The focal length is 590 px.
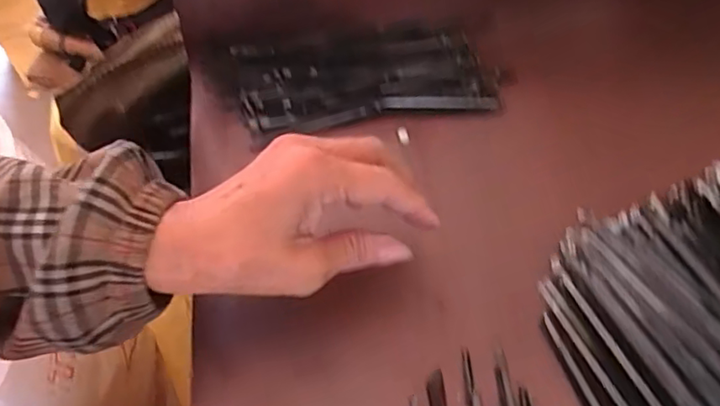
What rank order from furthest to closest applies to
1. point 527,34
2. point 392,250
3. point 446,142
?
point 527,34
point 446,142
point 392,250

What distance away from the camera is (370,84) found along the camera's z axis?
0.463m

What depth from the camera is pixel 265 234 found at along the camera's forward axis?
0.276 meters

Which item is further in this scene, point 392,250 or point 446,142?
point 446,142

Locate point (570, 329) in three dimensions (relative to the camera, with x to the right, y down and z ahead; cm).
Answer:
(11.7, 7.0, 33.2)

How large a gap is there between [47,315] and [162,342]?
65.9 centimetres

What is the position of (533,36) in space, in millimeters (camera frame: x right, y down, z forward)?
(142, -136, 487)

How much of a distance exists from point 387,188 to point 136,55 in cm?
35.3

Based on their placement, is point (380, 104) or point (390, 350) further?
point (380, 104)

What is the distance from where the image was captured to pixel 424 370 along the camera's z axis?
0.319m

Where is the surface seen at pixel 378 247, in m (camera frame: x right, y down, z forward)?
(0.010, 0.024, 0.315)

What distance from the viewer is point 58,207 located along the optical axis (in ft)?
0.912

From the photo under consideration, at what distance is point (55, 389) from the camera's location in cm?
58.0

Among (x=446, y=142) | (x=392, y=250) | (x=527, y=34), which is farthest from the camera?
(x=527, y=34)

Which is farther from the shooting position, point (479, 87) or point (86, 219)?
point (479, 87)

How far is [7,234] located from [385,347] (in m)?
0.202

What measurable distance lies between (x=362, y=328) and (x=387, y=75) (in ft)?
0.703

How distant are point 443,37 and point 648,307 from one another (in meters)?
0.257

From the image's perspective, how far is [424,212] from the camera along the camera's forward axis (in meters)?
0.316

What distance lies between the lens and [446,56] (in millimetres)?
471

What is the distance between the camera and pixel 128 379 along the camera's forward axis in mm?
721

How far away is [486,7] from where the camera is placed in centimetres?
47.2

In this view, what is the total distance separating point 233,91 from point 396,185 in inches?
7.89
